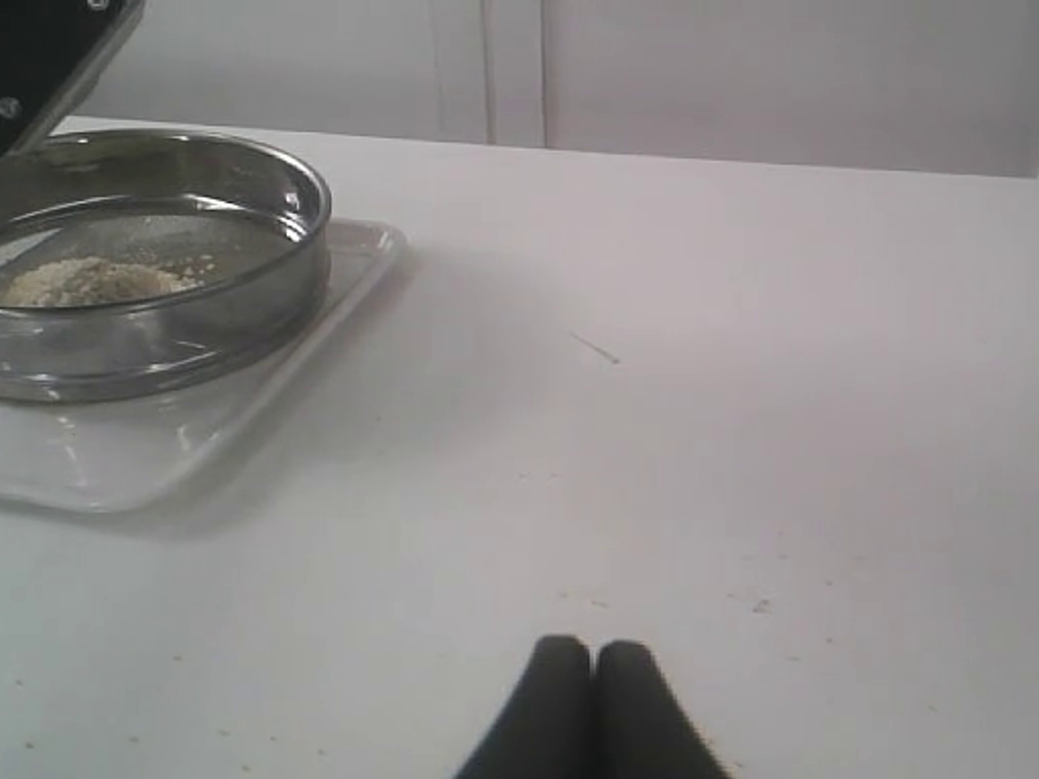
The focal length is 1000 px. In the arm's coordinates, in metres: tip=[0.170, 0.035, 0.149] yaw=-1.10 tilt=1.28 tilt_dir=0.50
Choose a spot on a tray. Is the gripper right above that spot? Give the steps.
Tray: at (118, 456)
Spot straight below the gripper: below the image
Gap right in the image: about -0.200 m
Gap up in the image: about 0.251 m
Image right, in the arm's axes = (cos(yaw), sin(yaw)) = (cos(-1.10), sin(-1.10)) = (0.454, -0.891)
Image up, in the arm's axes = (-sin(yaw), cos(yaw)) = (0.891, 0.454)
Move = gap right * image right + gap up * image up = -0.200 * (0.454, -0.891) + 0.251 * (0.891, 0.454) = (0.133, 0.292) m
Goal = tip + move = (0.170, 0.035) + (0.133, 0.292) = (0.303, 0.327) m
Distance to move = sqrt(0.133^2 + 0.292^2) = 0.321 m
Lined up (within 0.02 m)? 0.321 >= 0.02, so no
